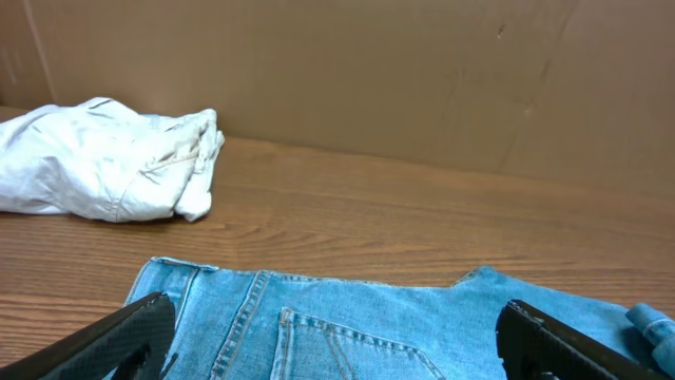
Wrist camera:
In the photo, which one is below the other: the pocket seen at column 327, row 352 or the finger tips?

the pocket seen at column 327, row 352

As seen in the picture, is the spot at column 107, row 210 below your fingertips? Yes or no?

no

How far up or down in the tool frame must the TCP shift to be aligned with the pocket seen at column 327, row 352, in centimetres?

down by 16.1 cm

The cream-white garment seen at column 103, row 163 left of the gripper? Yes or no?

yes

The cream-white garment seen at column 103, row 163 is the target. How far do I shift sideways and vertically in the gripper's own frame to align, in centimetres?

left by 25.0 cm; down by 6.0 cm

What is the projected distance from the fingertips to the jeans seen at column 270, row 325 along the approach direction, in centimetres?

approx. 13.4 cm

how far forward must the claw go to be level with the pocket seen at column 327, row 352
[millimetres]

approx. 116 mm

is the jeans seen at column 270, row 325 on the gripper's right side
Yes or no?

no

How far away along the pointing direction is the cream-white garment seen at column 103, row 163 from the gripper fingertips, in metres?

approx. 0.266 m

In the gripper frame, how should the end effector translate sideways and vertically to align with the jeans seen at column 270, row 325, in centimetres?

left by 5.7 cm; down by 15.2 cm

